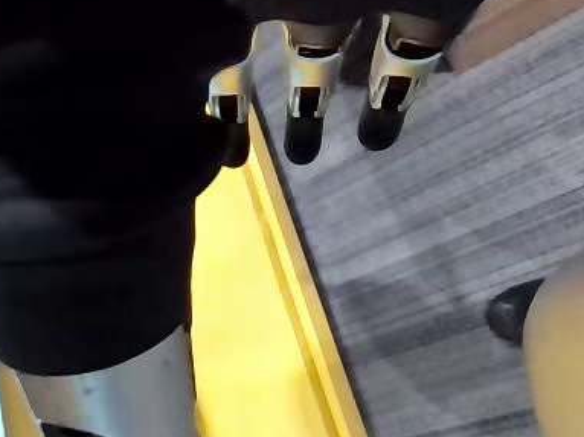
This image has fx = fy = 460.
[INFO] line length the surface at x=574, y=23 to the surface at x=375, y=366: 47.7 centimeters
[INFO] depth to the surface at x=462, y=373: 58.1 centimeters
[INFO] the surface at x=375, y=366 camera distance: 62.1 centimeters
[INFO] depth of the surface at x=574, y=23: 61.4 centimeters
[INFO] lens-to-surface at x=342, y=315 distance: 65.1 centimeters
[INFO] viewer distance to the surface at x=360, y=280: 65.1 centimeters
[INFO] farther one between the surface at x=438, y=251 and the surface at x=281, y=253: The surface at x=438, y=251
